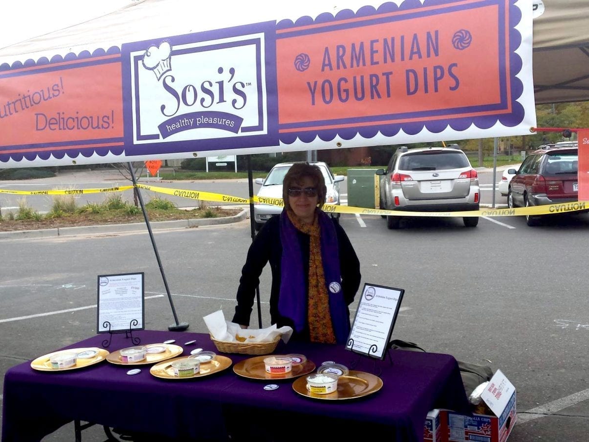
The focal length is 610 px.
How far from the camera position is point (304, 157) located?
18.7 m

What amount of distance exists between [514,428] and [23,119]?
12.1 ft

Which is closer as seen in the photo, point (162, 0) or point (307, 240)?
point (307, 240)

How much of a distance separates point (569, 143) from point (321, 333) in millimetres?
14878

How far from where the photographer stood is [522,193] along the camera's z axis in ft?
44.3

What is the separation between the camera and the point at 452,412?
300 cm

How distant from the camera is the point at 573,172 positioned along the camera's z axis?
1240 centimetres

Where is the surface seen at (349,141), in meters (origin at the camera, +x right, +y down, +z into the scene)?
(0.27, -0.39, 3.00)

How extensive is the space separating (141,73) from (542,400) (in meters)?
3.50

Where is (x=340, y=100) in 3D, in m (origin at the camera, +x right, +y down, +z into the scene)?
(0.23, -0.59, 3.02)

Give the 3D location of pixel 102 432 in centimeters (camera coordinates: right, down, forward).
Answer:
(-129, 142, 407)

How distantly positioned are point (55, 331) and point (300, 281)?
4.22 meters

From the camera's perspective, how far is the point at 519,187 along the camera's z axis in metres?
13.9

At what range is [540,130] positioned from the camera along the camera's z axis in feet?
8.80

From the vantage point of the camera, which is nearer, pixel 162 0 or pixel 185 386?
pixel 185 386

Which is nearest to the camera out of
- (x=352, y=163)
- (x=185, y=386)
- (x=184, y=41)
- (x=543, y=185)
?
(x=185, y=386)

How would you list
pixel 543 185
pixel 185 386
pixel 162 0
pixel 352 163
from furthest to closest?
pixel 352 163
pixel 543 185
pixel 162 0
pixel 185 386

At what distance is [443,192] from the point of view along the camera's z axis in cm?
1235

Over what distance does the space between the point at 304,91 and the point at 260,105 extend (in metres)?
0.25

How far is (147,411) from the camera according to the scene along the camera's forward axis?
272 centimetres

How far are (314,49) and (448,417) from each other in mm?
1941

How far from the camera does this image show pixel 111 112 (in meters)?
3.50

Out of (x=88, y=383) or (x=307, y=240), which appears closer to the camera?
(x=88, y=383)
